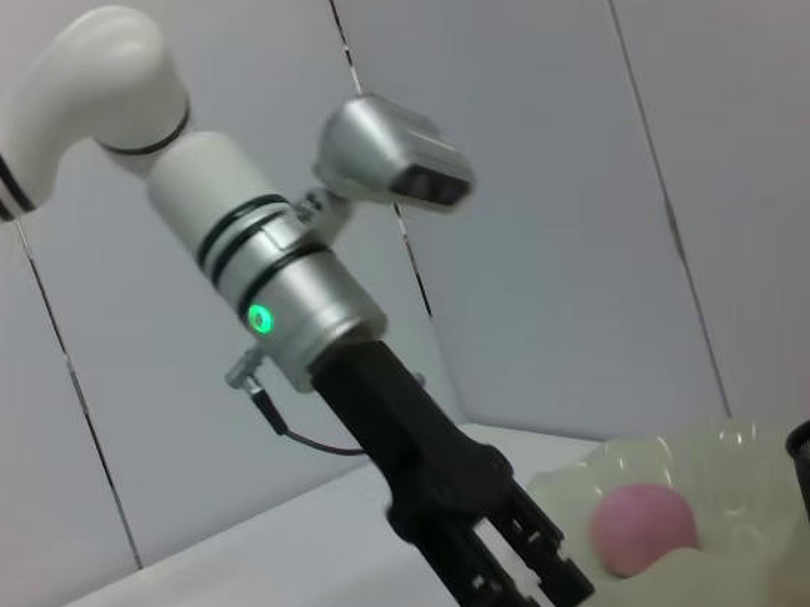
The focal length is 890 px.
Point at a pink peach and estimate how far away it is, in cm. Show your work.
Location: (643, 523)
Opposite edges: (592, 547), (688, 504)
Apparent size = √((688 - 592)² + (547 - 504)²) = 105 px
True size ≈ 6.5 cm
Depth = focal length · true size / apparent size = 890 · 6.5 / 105 = 55.1 cm
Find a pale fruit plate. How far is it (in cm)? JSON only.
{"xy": [735, 456], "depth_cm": 63.0}
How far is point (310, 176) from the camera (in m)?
1.016
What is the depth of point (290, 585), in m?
0.747
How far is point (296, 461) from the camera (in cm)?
100.3
